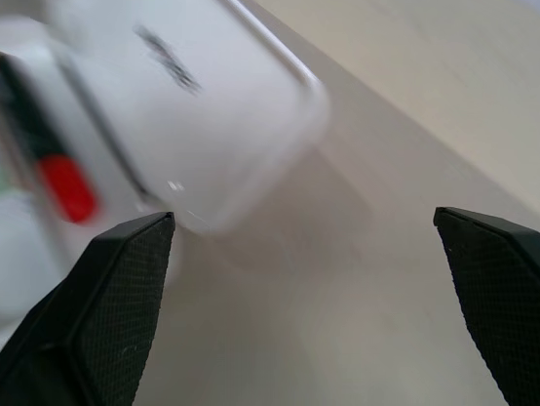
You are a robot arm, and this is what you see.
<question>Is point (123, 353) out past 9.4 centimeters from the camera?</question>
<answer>nope</answer>
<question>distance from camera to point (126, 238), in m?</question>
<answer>0.075 meters</answer>
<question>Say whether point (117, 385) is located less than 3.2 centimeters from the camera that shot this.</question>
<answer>nope</answer>
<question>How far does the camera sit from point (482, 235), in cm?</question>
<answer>8.1 centimeters</answer>
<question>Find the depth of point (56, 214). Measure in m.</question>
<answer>0.179 meters</answer>
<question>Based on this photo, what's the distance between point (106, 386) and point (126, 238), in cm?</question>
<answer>2.6 centimeters</answer>
